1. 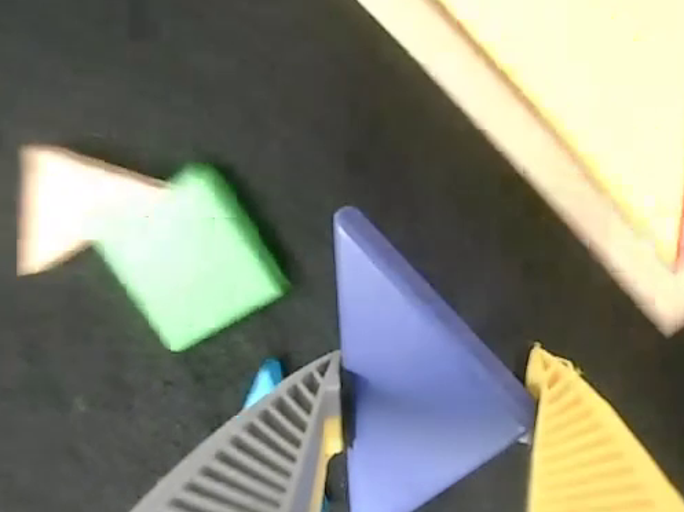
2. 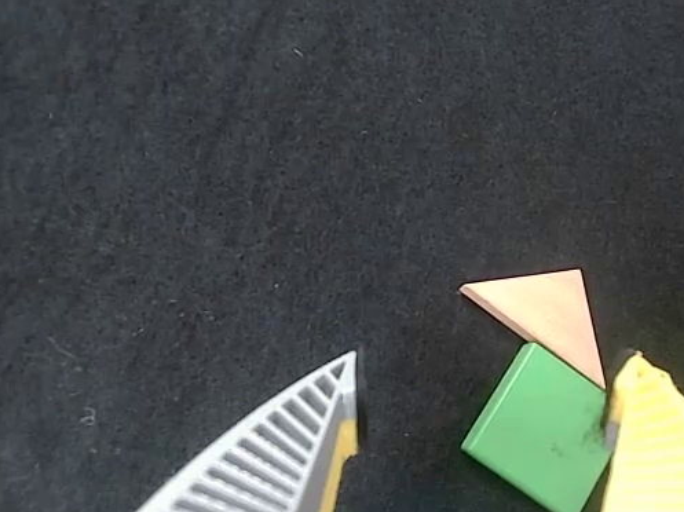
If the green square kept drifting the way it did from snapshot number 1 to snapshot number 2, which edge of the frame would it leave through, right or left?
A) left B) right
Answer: B
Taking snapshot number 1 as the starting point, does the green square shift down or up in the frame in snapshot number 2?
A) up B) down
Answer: B
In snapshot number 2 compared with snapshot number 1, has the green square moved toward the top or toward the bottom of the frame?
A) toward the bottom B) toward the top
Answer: A
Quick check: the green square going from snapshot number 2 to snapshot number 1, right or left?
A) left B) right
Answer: A
